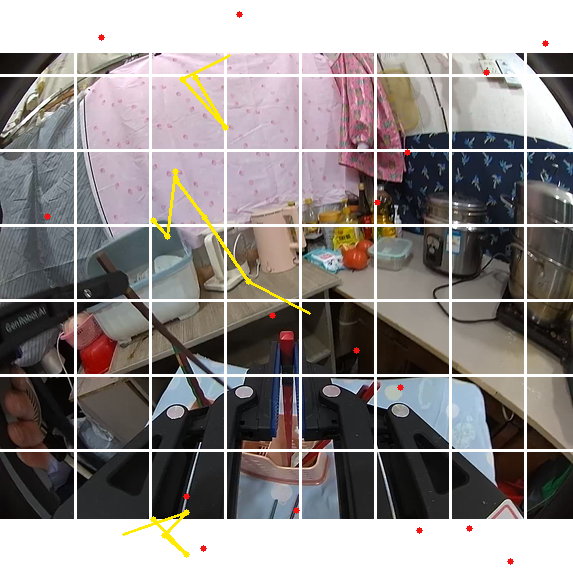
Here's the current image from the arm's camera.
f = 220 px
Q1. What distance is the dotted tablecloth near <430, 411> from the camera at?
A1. The dotted tablecloth near <430, 411> sits about 298 mm away.

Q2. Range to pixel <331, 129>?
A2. Looks like 877 mm.

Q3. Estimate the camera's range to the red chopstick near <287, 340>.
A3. 114 mm from the camera.

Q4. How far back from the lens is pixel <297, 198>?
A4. I'd say 963 mm.

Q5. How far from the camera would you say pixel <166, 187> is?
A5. I'd estimate 673 mm.

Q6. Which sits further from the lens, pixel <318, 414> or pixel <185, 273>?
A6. Farther: pixel <185, 273>

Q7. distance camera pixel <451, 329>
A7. Approximately 435 mm.

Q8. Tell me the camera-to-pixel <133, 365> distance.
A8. Close to 507 mm.

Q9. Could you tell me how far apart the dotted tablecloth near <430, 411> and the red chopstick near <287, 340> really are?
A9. roughly 366 mm

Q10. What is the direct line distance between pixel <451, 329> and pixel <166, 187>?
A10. Looks like 1014 mm.

